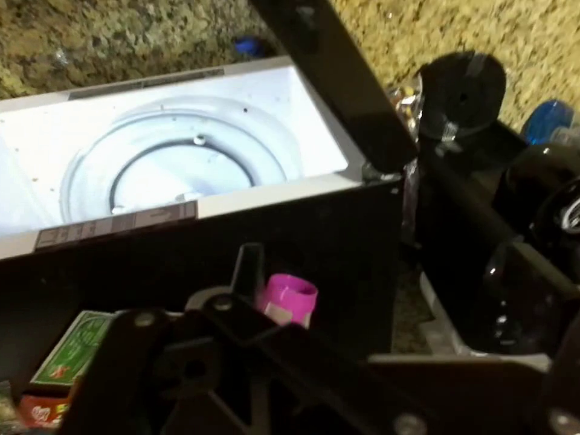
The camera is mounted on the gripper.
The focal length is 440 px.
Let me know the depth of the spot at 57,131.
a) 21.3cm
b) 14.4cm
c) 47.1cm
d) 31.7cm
c) 47.1cm
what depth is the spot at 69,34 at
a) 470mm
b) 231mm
a) 470mm
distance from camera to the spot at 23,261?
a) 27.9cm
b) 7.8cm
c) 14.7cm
a) 27.9cm
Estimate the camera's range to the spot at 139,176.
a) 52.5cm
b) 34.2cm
a) 52.5cm
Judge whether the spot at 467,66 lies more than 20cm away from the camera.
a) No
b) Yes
b) Yes
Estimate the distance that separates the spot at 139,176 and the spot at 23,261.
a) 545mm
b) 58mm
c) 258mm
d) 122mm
c) 258mm
